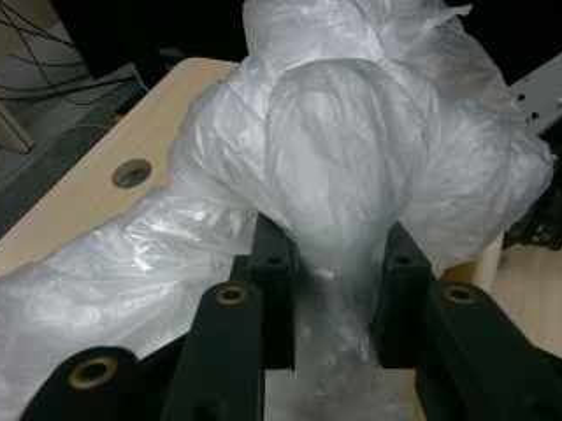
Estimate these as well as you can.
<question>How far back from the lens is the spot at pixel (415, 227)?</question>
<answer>10.7 centimeters</answer>
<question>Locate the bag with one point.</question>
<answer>(343, 165)</answer>
